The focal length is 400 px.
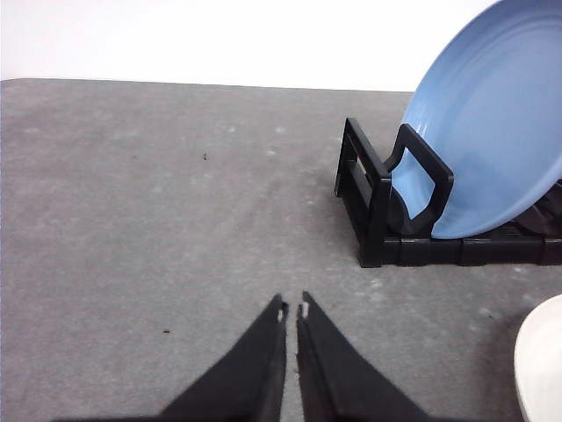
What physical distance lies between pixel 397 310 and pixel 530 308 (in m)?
0.100

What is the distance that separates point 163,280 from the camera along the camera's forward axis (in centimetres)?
28.8

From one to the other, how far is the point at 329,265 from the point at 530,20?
0.244m

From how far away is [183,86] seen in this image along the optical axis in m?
0.669

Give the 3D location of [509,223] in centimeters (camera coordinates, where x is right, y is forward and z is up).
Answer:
(18.6, 34.4, -1.1)

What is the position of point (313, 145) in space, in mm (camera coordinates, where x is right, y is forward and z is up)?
(26, 507, 83)

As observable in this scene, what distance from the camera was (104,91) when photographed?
621 millimetres

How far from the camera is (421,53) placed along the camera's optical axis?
2.278 feet

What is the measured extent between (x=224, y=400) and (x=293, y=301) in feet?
0.160

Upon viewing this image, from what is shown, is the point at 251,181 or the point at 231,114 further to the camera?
the point at 231,114

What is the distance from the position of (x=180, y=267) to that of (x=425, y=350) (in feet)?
0.594

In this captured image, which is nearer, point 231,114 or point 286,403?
point 286,403

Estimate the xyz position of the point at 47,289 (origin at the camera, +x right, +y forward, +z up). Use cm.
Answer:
(-16.7, 27.4, -5.4)

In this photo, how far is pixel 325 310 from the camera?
27.5 centimetres

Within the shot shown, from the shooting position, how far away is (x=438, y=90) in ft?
1.294

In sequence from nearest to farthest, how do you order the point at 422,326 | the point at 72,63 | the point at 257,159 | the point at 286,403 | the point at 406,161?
the point at 286,403
the point at 422,326
the point at 406,161
the point at 257,159
the point at 72,63

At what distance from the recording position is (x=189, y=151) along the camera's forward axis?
46.7 centimetres

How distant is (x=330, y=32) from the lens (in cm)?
66.4

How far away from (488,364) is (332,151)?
308mm

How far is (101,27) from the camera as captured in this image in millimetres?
632

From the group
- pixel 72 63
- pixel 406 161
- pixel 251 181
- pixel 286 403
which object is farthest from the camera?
pixel 72 63

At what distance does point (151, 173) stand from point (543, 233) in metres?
0.369

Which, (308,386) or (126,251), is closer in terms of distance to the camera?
(308,386)
